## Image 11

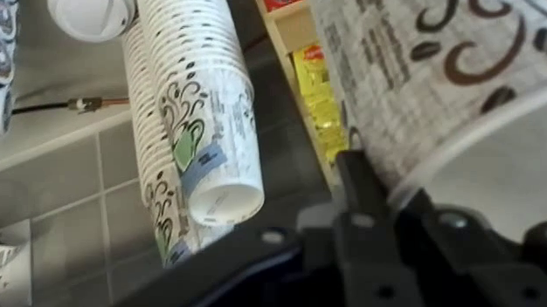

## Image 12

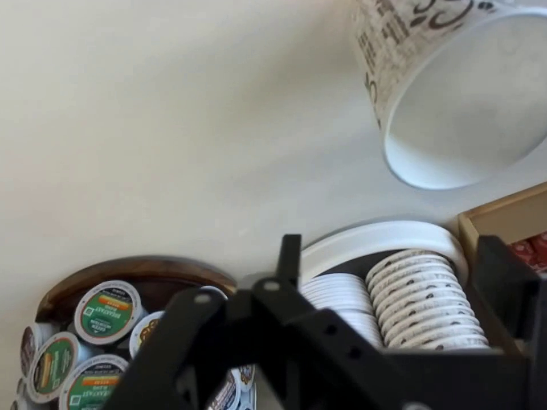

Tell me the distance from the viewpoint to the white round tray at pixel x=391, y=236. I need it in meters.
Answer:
0.374
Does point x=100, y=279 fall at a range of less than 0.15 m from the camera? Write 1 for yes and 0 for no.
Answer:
0
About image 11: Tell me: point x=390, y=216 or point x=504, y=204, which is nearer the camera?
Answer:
point x=390, y=216
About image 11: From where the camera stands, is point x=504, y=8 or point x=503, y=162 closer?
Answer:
point x=504, y=8
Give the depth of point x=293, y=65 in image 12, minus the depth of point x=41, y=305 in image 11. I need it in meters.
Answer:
-0.482
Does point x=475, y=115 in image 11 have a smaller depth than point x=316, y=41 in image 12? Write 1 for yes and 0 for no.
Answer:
1
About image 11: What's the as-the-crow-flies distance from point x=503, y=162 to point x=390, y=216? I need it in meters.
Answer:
0.064
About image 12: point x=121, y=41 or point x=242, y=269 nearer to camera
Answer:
point x=121, y=41
